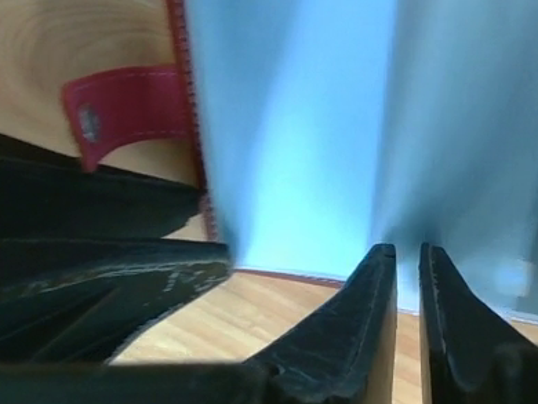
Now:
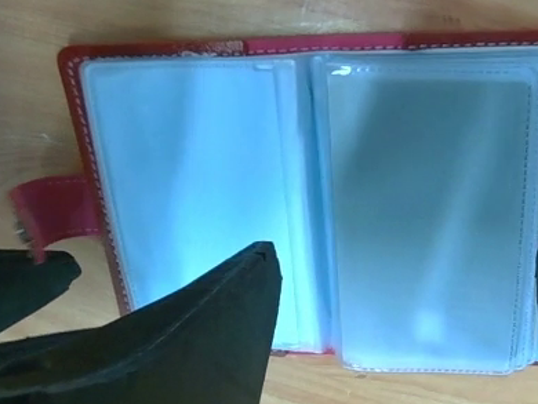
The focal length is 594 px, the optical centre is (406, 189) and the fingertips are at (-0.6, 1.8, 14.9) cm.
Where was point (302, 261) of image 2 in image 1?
[393, 189]
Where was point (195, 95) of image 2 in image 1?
out of view
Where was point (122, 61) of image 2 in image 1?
out of view
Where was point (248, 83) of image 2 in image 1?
out of view
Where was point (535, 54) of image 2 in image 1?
out of view
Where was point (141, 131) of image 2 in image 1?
[240, 14]
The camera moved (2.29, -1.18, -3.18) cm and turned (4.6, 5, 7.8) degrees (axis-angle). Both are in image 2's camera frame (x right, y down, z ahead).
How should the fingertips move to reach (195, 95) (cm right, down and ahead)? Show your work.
In image 1: out of view, so can't triangulate
Depth by eye ~ 16.4 cm
Right of the camera = (x - centre x) * depth / focal length = (195 - 406) * 16.4 / 594 = -5.8 cm
Down from the camera = (y - centre y) * depth / focal length = (95 - 189) * 16.4 / 594 = -2.6 cm
Offset = (right, down, depth) - fingertips = (-5.8, -2.6, 16.4) - (-0.6, 1.8, 14.9) = (-5.2, -4.4, 1.5) cm
Between the fingers? no
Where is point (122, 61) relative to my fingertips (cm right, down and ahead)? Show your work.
In image 1: out of view, so can't triangulate
Depth by eye ~ 16.4 cm
Right of the camera = (x - centre x) * depth / focal length = (122 - 406) * 16.4 / 594 = -7.8 cm
Down from the camera = (y - centre y) * depth / focal length = (61 - 189) * 16.4 / 594 = -3.5 cm
Offset = (right, down, depth) - fingertips = (-7.8, -3.5, 16.4) - (-0.6, 1.8, 14.9) = (-7.2, -5.3, 1.5) cm
Between the fingers? no
